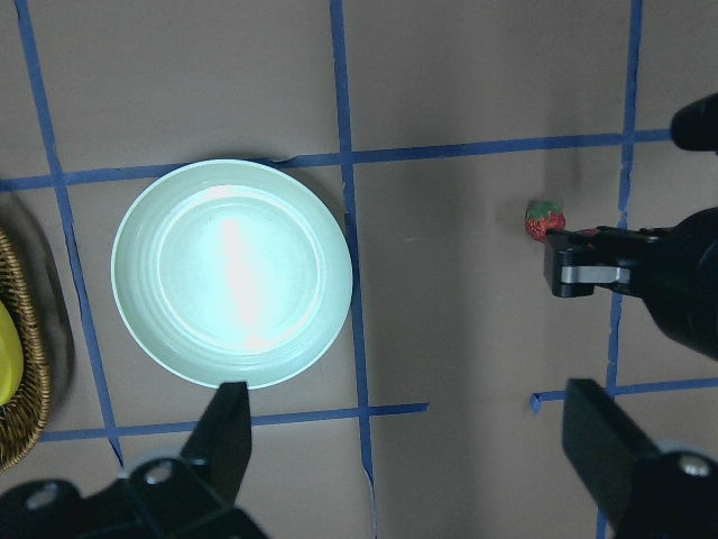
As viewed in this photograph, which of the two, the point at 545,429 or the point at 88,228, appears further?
the point at 545,429

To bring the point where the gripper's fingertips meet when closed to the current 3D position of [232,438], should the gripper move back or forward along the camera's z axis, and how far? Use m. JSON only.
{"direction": "back", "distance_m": 0.032}

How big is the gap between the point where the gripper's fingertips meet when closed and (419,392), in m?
0.349

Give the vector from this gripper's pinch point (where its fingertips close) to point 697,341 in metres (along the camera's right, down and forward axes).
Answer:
(0.123, -0.009, 0.054)

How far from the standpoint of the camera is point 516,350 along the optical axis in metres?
0.490

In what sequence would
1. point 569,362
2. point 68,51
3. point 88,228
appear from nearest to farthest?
point 68,51
point 88,228
point 569,362

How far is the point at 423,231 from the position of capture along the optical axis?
1.495 ft

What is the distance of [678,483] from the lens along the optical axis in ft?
0.314

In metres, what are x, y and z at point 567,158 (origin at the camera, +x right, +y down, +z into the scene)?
(0.169, -0.092, 0.445)

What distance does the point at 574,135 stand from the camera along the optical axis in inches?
17.33

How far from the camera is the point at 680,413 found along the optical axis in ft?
1.695

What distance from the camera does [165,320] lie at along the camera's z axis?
455mm

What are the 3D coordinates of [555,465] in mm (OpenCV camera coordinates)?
(188, 198, 526)

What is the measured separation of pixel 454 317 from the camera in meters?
0.478

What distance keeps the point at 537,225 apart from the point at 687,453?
1.136 ft

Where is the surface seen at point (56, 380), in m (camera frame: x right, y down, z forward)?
(-0.284, 0.102, 0.477)

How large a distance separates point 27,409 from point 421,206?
1.280ft

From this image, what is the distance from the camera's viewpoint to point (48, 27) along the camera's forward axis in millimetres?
400

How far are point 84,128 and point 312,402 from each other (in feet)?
1.001

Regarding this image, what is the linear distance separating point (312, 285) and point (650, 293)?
279 millimetres

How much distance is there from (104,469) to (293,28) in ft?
1.438

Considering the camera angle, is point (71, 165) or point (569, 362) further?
point (569, 362)

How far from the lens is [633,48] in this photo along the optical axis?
0.425 meters

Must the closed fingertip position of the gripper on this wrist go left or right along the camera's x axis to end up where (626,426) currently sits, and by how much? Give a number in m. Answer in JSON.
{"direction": "right", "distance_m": 0.047}

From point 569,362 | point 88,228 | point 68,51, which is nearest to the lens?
point 68,51

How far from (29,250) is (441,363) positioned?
374mm

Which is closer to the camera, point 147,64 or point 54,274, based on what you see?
point 147,64
